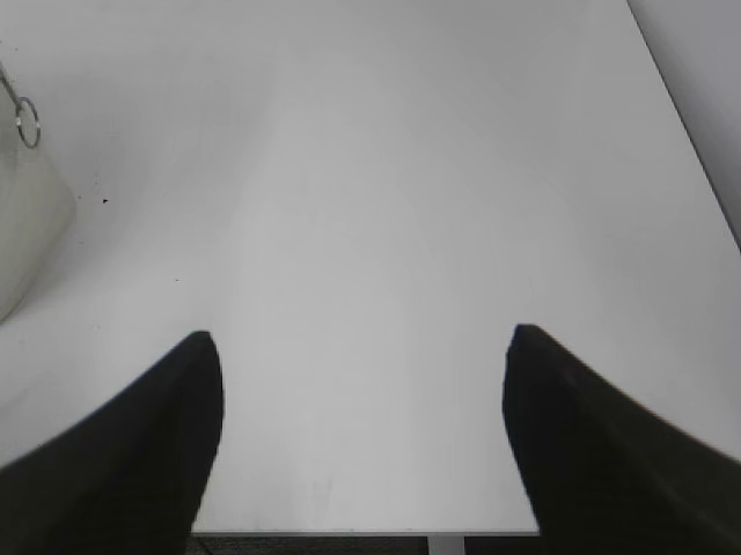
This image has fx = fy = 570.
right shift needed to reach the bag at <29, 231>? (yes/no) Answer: No
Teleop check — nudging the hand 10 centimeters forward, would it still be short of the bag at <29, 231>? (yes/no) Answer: Yes
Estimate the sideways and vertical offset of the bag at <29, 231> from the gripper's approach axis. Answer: Left by 20.5 centimeters; down by 6.0 centimeters
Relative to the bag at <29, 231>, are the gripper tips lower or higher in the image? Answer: Lower
